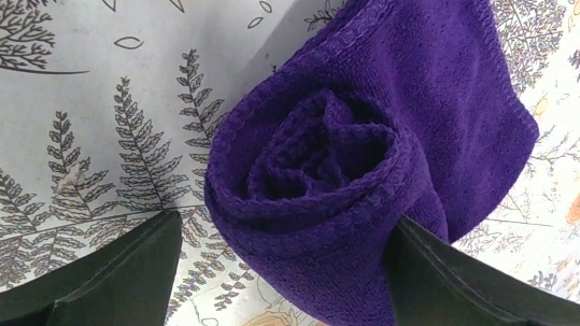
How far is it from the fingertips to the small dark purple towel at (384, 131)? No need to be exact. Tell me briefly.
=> 0.04 m, roughly.
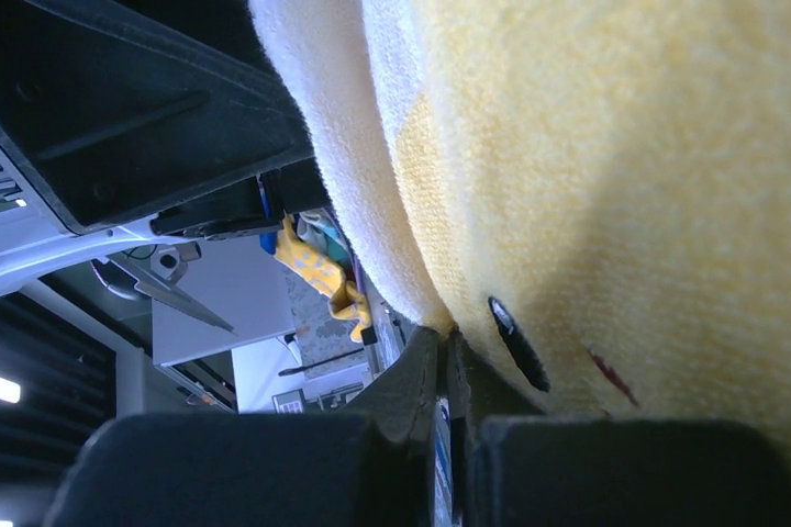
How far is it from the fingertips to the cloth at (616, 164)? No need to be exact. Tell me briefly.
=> 0.09 m, roughly.
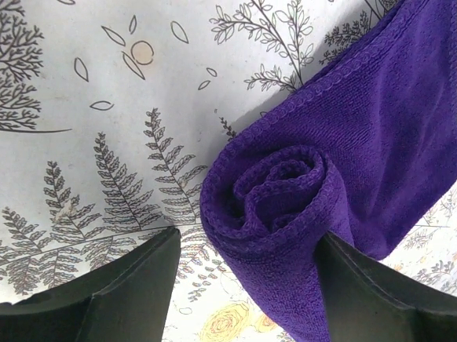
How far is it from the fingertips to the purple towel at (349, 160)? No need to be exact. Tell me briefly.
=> 0.07 m, roughly.
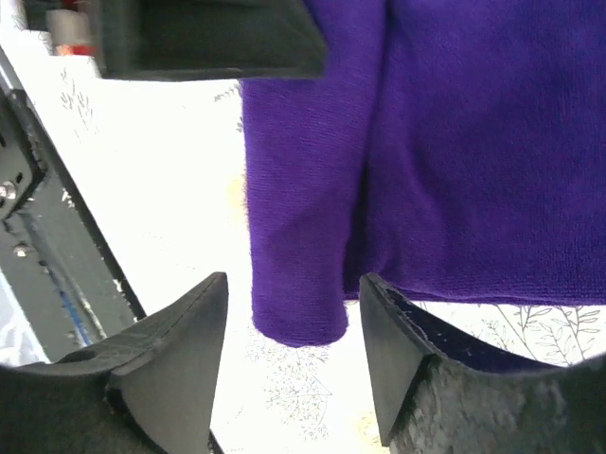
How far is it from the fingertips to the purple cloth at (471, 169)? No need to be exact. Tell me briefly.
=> 0.08 m, roughly.
